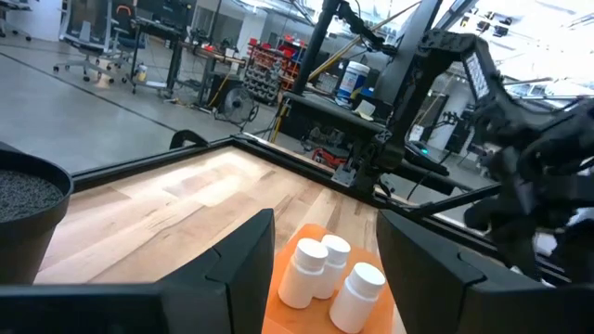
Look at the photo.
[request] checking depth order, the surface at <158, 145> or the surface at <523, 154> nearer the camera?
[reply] The surface at <523, 154>.
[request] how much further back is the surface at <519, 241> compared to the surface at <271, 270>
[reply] 10.5 inches.
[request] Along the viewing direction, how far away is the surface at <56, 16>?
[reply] 168.0 inches.
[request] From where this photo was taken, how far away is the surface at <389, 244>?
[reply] 3.7 inches.
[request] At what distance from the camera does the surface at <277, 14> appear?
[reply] 165.9 inches.
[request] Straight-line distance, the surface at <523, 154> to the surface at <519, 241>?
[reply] 5.3 inches.
